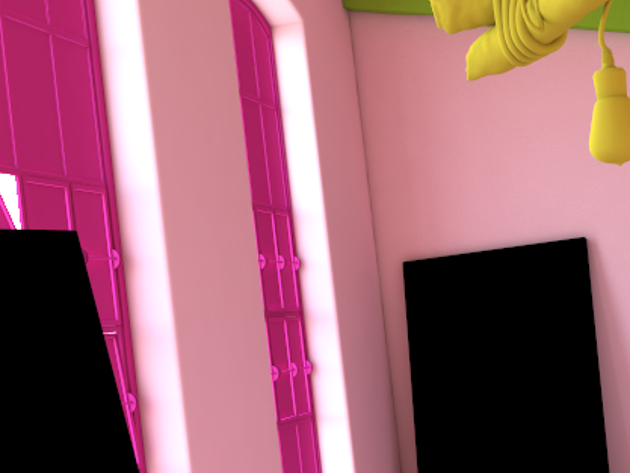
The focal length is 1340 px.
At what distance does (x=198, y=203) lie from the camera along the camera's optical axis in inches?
229

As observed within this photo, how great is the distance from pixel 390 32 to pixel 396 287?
163cm

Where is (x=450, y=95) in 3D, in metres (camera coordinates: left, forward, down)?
(-0.85, 8.53, -0.88)

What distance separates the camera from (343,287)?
25.6 ft

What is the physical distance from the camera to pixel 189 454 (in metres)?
5.37

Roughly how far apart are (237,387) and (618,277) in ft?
10.3

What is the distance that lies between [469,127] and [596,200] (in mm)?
913

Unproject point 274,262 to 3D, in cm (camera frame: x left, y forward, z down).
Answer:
(22, 726, 14)

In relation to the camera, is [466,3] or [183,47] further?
[183,47]

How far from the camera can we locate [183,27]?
5.93 metres

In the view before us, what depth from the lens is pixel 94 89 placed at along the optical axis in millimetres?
5469

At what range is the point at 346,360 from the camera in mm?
7668

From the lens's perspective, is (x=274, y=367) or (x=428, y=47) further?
(x=428, y=47)

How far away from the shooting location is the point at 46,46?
5138 mm

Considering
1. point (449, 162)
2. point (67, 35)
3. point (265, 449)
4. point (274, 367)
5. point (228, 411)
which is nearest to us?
point (67, 35)

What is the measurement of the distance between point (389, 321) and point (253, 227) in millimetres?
2361

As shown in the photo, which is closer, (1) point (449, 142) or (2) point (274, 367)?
(2) point (274, 367)

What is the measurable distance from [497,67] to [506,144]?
226 inches

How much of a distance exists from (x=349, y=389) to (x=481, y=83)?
2173 mm

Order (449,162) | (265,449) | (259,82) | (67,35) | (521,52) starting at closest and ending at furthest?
(521,52), (67,35), (265,449), (259,82), (449,162)

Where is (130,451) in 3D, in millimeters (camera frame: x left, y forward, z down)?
(570, 4103, 664)

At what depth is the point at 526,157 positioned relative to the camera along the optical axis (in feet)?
27.5

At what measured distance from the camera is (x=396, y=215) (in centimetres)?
861
